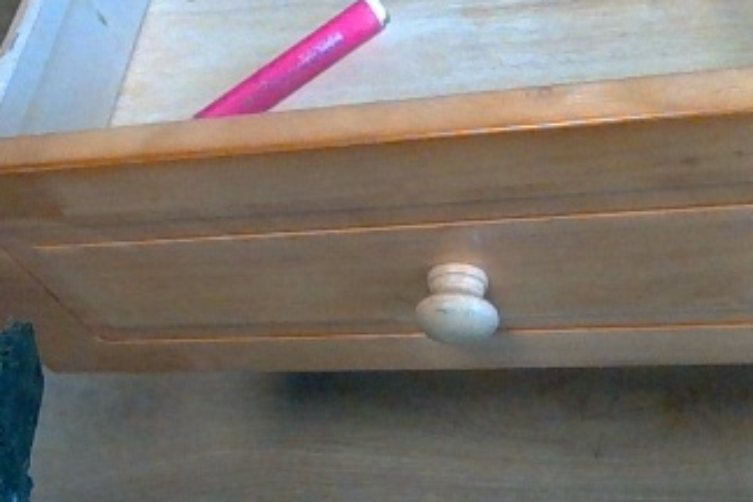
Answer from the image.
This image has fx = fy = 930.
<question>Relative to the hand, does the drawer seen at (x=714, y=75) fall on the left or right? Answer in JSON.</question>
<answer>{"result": "right"}</answer>
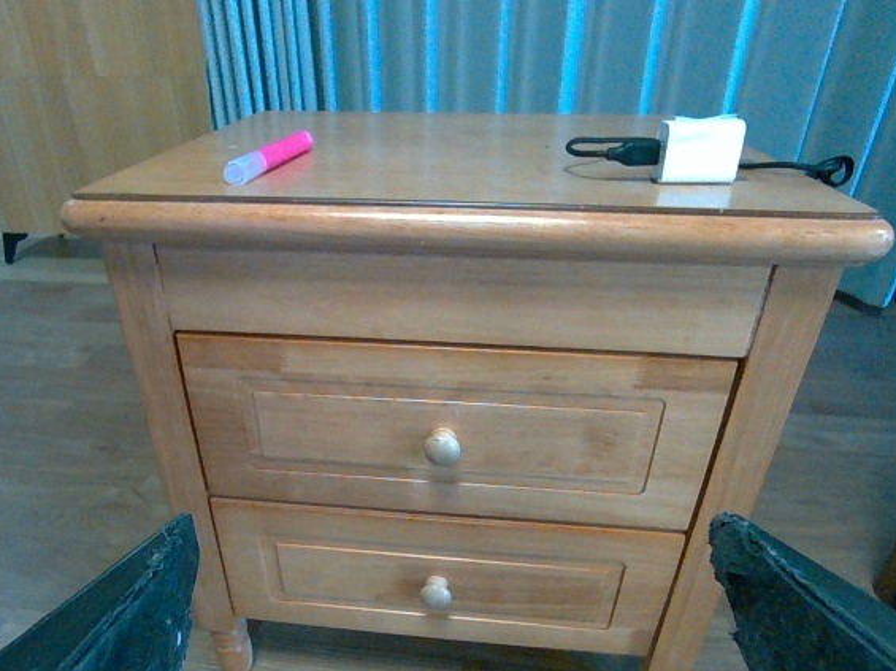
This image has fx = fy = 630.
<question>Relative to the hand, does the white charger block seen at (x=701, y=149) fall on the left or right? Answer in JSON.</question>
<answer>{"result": "right"}</answer>
